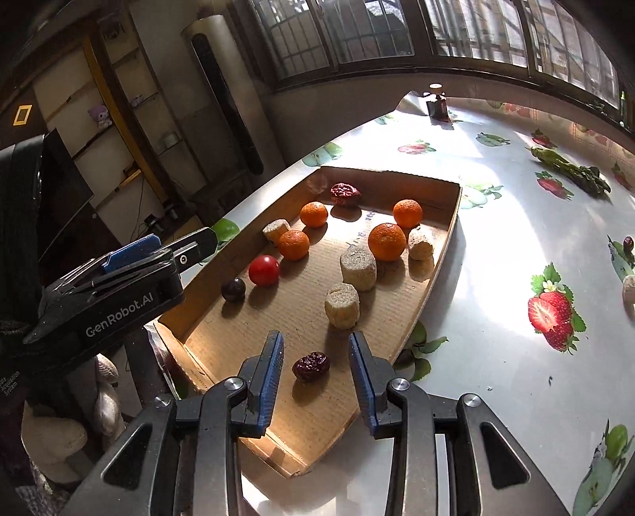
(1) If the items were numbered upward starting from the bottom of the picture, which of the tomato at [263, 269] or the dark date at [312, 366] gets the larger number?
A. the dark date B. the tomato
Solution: B
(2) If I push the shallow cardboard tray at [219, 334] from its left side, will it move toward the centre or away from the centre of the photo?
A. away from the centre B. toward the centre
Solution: B
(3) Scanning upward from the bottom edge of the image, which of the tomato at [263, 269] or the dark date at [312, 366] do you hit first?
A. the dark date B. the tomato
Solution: A
